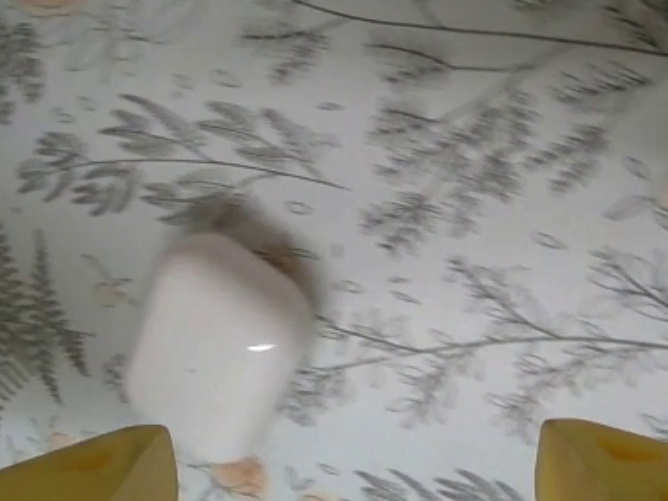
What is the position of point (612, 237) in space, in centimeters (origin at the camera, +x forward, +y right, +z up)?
(14.3, 5.8, 0.3)

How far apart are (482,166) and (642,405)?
0.063 m

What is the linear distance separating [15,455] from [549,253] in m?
0.210

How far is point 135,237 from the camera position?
201 millimetres

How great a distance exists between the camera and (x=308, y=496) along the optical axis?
20.3cm

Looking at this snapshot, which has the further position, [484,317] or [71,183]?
[71,183]

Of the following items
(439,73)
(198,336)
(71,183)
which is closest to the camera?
(439,73)

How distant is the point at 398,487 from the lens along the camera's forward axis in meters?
0.188

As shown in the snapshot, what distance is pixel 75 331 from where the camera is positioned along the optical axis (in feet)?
0.738

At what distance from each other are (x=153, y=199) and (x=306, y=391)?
2.65 inches

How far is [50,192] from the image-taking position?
0.211 metres

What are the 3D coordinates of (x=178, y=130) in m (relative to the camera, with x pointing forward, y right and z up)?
(0.183, -0.041, 0.032)

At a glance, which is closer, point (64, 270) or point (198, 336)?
point (198, 336)

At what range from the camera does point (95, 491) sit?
0.075 metres

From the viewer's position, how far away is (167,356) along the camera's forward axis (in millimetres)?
184

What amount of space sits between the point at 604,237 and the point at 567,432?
69 mm

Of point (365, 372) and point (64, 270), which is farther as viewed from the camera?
point (64, 270)

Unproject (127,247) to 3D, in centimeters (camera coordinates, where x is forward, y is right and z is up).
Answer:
(20.4, -6.0, 0.1)

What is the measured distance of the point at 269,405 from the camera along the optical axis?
0.597 feet

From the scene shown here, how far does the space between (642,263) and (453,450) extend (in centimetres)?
6.7

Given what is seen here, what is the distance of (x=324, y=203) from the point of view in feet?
0.560

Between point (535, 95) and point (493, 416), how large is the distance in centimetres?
7.7

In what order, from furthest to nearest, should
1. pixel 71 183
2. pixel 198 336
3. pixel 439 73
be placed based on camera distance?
pixel 71 183 > pixel 198 336 > pixel 439 73
